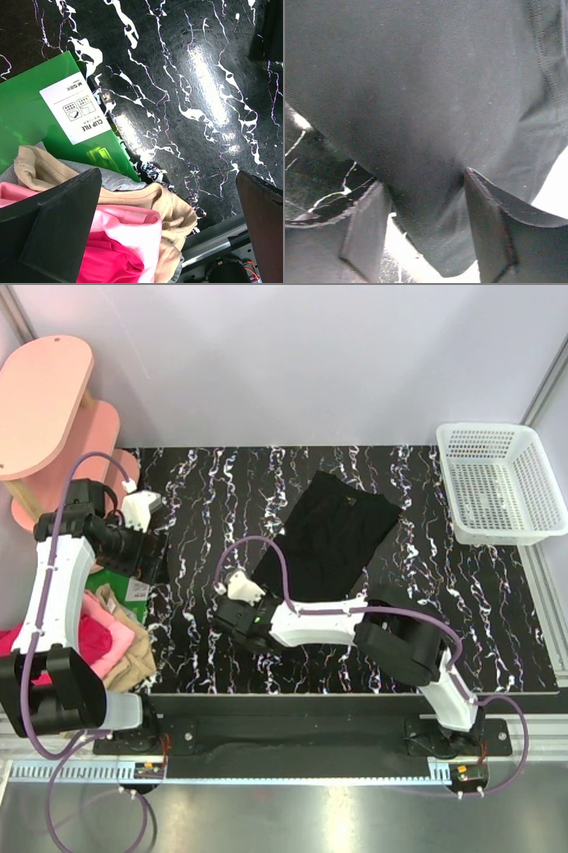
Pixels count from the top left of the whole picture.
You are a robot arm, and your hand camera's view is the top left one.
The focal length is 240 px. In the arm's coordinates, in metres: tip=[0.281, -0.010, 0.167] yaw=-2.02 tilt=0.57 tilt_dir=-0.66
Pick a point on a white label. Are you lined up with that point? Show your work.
White label: pixel (75, 109)
Going straight down, the gripper lands at: (153, 123)
Offset right in the image ~ -0.090 m
Offset up in the image ~ 0.022 m
Image right, in the arm's axes = (cos(yaw), sin(yaw)) = (cos(-2.02), sin(-2.02)) = (-0.434, -0.901)
Image up, in the arm's axes = (-sin(yaw), cos(yaw)) = (0.901, -0.434)
Move = offset right * image right + offset up * image up = -0.090 * (-0.434, -0.901) + 0.022 * (0.901, -0.434) = (0.059, 0.072) m
New position = tip + move = (0.281, -0.010) + (0.059, 0.072) = (0.340, 0.062) m
Distance to move = sqrt(0.059**2 + 0.072**2) = 0.093 m
Lined up (within 0.02 m)? 0.093 >= 0.02, so no
